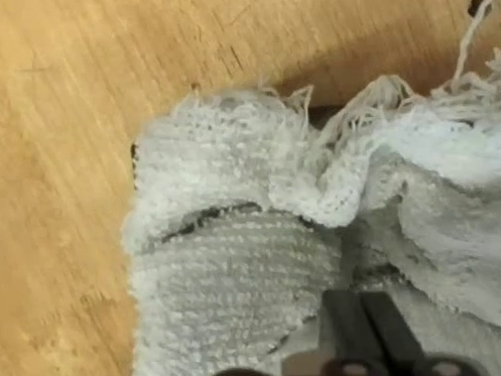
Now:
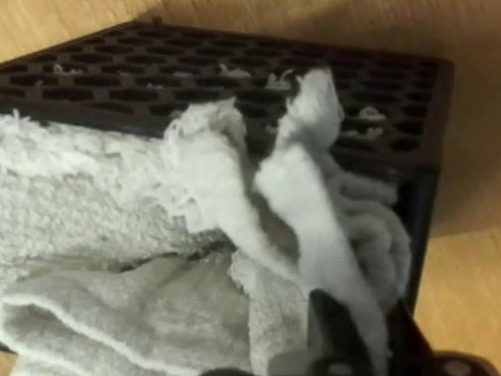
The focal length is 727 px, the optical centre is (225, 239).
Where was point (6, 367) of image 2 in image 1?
out of view
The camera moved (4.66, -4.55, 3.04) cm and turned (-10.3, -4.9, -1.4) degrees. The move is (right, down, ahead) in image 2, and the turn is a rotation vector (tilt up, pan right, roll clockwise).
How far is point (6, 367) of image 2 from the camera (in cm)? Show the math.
In image 1: out of view, so can't triangulate
Depth ≈ 41.2 cm
